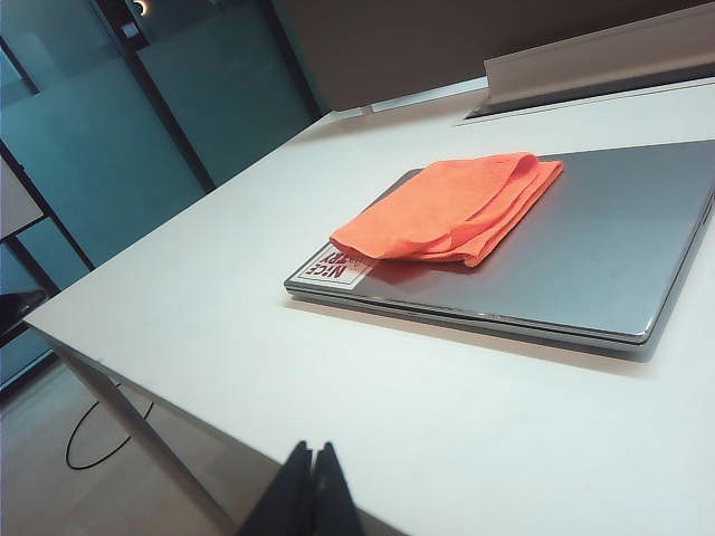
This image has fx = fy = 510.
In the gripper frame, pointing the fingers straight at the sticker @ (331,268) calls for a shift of 2.9 cm left and 16.8 cm down.
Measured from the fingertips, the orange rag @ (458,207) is 36.5 cm away.
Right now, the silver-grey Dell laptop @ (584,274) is 27.3 cm from the gripper tips.
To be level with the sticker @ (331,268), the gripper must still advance 34.1 cm.
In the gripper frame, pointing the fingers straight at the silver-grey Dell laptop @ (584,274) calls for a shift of 14.4 cm right and 9.1 cm down.
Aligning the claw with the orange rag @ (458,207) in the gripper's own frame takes 8.4 cm right and 10.4 cm down.
